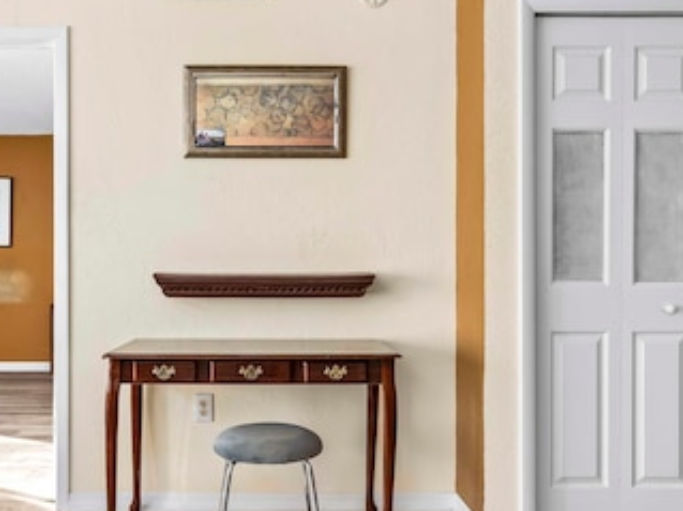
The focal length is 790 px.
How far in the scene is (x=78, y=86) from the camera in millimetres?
3380

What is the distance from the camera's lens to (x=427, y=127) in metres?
3.50

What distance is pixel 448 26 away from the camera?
3.51 m

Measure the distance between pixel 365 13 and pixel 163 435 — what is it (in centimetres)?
203

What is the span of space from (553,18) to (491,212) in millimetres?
796

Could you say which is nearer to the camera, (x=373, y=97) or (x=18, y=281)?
(x=373, y=97)

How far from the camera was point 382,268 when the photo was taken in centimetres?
348

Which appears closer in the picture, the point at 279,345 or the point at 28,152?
the point at 279,345

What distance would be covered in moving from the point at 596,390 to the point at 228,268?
157 cm

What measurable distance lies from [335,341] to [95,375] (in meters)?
1.06

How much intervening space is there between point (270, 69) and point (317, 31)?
0.89 ft

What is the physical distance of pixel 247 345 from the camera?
10.2 ft

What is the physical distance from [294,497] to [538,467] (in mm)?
1031

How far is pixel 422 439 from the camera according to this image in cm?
348

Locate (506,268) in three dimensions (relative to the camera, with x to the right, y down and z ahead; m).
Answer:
(0.62, 0.05, 3.10)

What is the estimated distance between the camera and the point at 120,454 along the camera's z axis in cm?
339

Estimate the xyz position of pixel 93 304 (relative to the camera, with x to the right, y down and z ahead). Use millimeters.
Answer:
(-1084, 215, 3380)

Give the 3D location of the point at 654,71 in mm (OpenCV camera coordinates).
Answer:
(1196, -709, 3167)

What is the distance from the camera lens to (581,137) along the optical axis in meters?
3.15

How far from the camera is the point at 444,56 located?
3.51 m

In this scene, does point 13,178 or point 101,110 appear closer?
point 101,110
